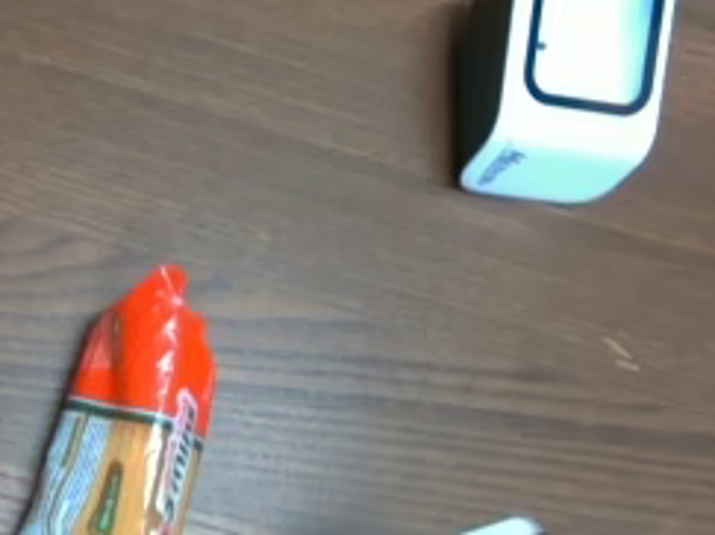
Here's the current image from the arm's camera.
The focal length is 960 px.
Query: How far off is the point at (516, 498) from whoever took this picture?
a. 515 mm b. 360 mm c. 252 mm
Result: a
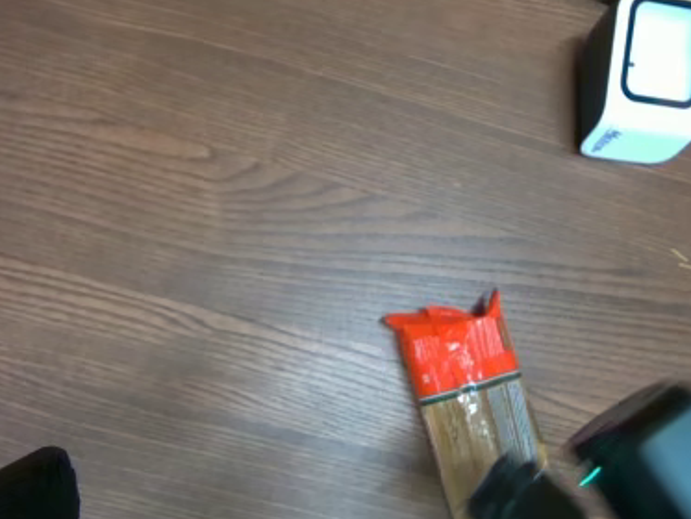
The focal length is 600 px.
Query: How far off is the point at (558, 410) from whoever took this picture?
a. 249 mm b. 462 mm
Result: b
